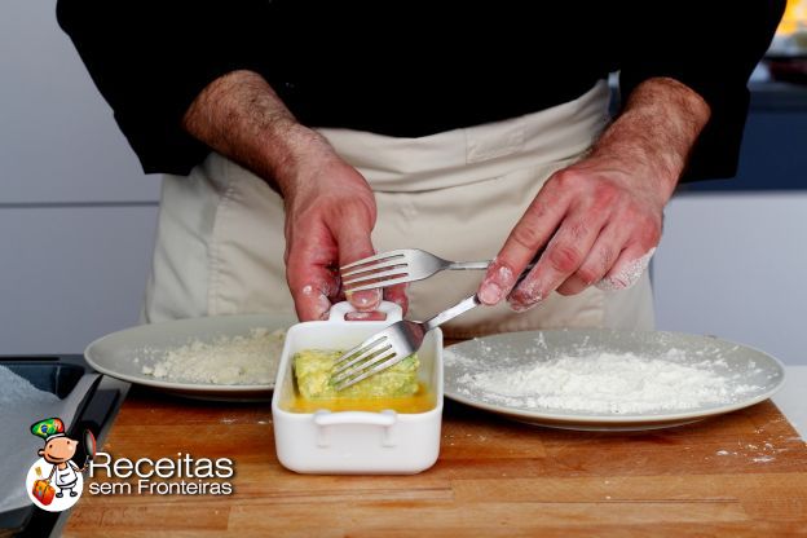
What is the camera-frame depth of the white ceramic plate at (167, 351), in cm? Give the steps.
Opposite edges: (85, 357), (279, 357)
Actual size across the line of sight ~ 16.3 cm
Apparent size = 279 - 85 = 194 px
Focal length ~ 1800 px
Distance = focal length * actual size / apparent size = 1800 * 16.3 / 194 = 151.2 cm
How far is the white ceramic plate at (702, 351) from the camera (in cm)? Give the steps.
Opposite edges: (443, 379), (782, 379)
Actual size across the line of sight ~ 27.6 cm
Apparent size = 782 - 443 = 339 px
Distance = focal length * actual size / apparent size = 1800 * 27.6 / 339 = 146.5 cm
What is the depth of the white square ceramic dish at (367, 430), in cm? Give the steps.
Opposite edges: (272, 395), (443, 394)
Actual size across the line of sight ~ 11.8 cm
Apparent size = sqrt((443 - 272)**2 + (395 - 394)**2) = 171 px
Distance = focal length * actual size / apparent size = 1800 * 11.8 / 171 = 124.2 cm
